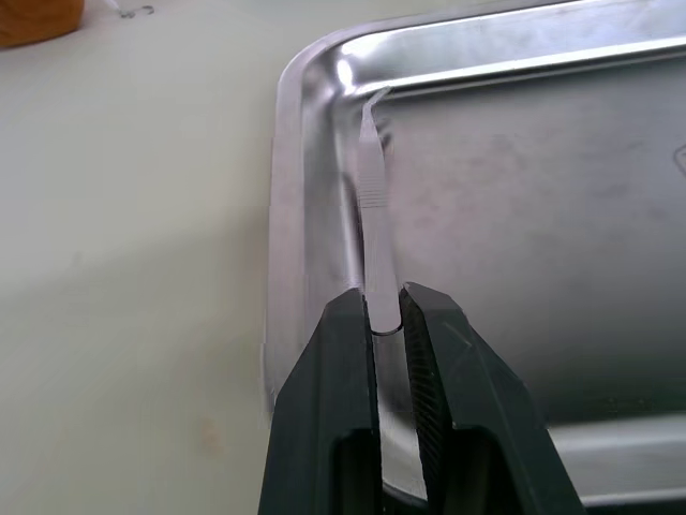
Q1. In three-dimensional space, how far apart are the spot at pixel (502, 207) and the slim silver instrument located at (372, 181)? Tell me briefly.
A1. Looks like 4.7 cm.

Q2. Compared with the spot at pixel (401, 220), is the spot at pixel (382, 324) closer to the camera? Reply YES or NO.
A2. YES

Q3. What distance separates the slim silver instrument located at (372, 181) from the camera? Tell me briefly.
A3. I'd estimate 15.4 cm.

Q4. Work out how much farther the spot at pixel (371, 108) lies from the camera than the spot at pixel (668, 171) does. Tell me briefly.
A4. About 3.6 cm further away.

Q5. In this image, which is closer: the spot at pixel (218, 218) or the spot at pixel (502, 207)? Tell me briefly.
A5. The spot at pixel (502, 207).

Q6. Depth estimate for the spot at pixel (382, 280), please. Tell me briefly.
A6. Roughly 11.6 cm from the viewpoint.

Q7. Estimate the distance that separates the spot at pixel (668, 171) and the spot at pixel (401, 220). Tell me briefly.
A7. Best guess: 10.0 cm.

